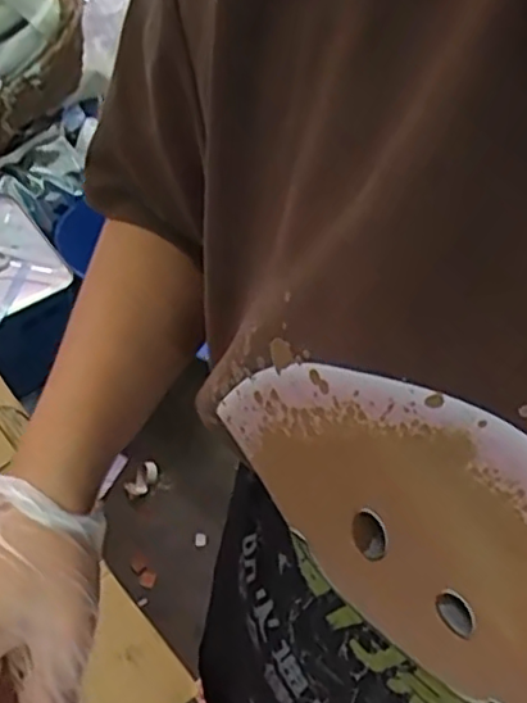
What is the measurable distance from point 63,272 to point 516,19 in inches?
49.78

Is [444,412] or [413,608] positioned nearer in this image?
[444,412]

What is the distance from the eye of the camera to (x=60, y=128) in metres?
1.57

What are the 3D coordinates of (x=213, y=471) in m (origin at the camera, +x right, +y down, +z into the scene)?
(-0.101, 0.241, 1.509)

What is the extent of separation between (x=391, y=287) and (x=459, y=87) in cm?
5.6

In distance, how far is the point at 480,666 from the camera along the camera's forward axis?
0.26 metres

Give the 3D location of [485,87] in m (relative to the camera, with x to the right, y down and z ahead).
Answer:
(0.058, -0.068, 0.216)

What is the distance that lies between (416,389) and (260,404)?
0.07 m

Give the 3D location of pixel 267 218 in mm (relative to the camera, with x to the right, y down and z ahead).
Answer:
(1, -50, 301)

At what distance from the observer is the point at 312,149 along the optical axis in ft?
0.85

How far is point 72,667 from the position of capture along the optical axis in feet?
1.03

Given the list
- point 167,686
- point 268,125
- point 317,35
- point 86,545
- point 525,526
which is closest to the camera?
point 525,526

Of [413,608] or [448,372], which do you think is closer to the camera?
[448,372]

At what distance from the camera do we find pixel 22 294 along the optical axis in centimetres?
134.5

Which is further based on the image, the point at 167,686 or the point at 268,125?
the point at 167,686

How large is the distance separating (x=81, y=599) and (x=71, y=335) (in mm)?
147

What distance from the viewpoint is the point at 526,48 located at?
0.690ft

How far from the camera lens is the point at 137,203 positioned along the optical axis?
423 millimetres

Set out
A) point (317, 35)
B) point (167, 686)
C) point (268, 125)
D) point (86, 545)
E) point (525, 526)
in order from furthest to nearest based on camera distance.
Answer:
point (167, 686)
point (86, 545)
point (268, 125)
point (317, 35)
point (525, 526)

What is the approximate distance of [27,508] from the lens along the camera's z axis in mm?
341

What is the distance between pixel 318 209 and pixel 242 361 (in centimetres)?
6.6

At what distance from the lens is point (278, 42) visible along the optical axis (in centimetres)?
26.7

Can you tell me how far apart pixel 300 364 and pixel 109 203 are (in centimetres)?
21.2
